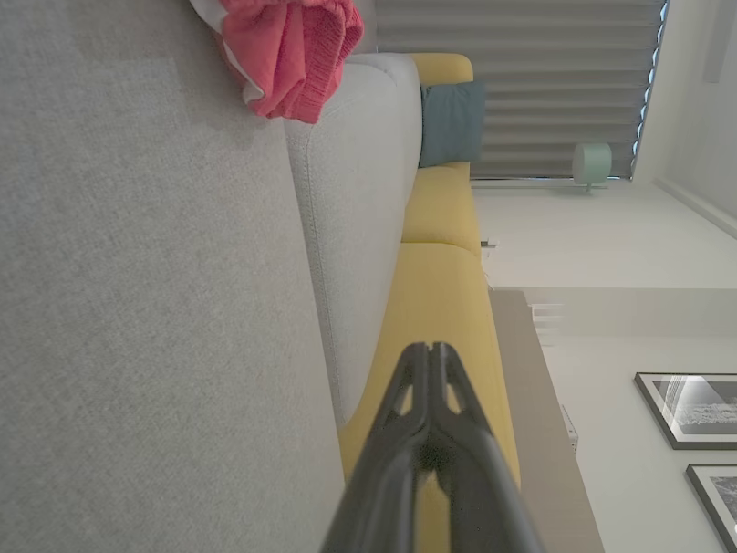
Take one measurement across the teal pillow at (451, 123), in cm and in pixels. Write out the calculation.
Real span ~ 42.7 cm
Edges: (451, 160), (453, 84)
Apparent span = sqrt((453 - 451)**2 + (160 - 84)**2) = 76 px
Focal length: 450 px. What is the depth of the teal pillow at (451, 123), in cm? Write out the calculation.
Distance = focal length * real span / apparent span = 450 * 42.7 / 76 = 252.8 cm
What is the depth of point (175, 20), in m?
0.208
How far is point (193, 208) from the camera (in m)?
0.224
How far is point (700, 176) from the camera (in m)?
3.241
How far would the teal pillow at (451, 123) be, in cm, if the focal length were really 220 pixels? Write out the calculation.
Distance = focal length * real span / apparent span = 220 * 42.7 / 76 = 123.6 cm
